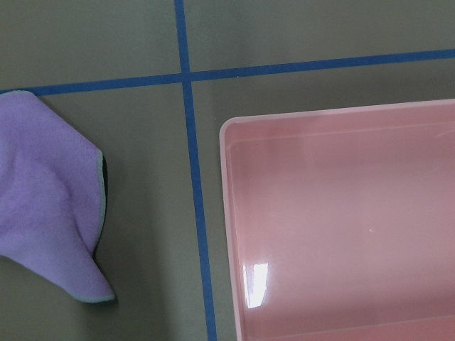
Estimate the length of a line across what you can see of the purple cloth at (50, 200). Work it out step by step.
True span ≈ 19.2 cm
Endpoints: (42, 102), (58, 285)
Apparent span = √((58 − 42)² + (285 − 102)²) = 184 px
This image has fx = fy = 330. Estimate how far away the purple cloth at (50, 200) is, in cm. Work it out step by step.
Distance from the camera = focal length × true span ÷ apparent span = 330 × 19.2 ÷ 184 = 34.4 cm
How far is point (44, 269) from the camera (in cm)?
33.2
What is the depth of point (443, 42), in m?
0.378
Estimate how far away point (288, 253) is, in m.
0.364
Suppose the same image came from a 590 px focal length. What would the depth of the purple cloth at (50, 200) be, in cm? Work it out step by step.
Distance from the camera = focal length × true span ÷ apparent span = 590 × 19.2 ÷ 184 = 61.6 cm
